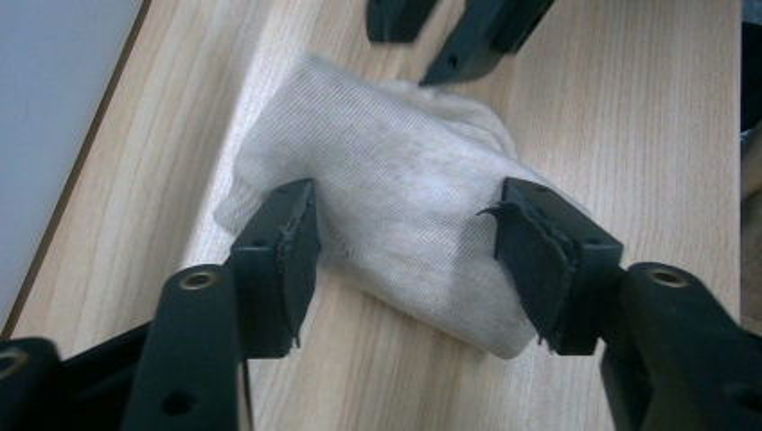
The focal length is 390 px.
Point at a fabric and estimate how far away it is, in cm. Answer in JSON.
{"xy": [403, 148], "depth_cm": 9.8}
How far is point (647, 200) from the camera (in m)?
0.130
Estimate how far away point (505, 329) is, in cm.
10.0
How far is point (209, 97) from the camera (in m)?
0.139
